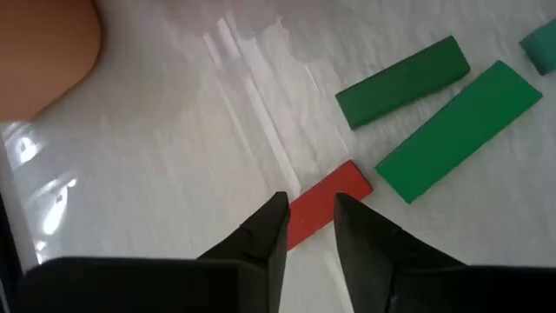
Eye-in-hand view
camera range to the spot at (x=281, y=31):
21.1 cm
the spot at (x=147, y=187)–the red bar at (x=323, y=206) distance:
15.8 cm
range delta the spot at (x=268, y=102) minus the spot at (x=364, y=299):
13.4 cm
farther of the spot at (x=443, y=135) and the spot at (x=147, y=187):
the spot at (x=147, y=187)
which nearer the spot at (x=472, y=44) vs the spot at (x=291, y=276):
the spot at (x=472, y=44)
